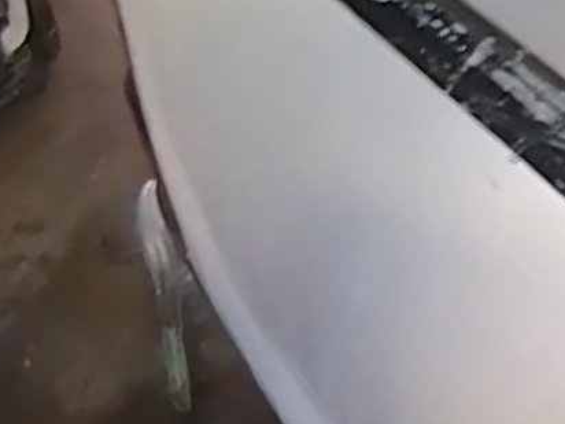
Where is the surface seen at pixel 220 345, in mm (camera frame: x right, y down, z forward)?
(-132, 282, 1770)

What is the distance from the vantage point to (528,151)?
33.4cm

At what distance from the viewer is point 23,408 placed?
1833 millimetres

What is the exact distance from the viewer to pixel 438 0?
37.0 cm

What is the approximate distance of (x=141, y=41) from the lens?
0.677 meters

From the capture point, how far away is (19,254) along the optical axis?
6.744 feet

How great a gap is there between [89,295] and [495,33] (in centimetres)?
174.9

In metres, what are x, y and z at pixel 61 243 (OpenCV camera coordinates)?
(-0.555, 0.079, 2.096)

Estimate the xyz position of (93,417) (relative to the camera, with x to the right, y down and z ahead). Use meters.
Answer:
(-0.404, 0.440, 1.775)

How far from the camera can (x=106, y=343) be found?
6.141 feet

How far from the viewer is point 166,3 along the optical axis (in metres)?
0.613

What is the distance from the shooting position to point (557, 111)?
33.0 cm

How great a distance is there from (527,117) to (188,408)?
1511 millimetres

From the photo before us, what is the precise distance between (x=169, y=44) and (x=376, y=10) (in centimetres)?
28.9

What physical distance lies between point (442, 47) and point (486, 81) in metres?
0.027

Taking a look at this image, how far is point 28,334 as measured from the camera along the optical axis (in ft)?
6.403
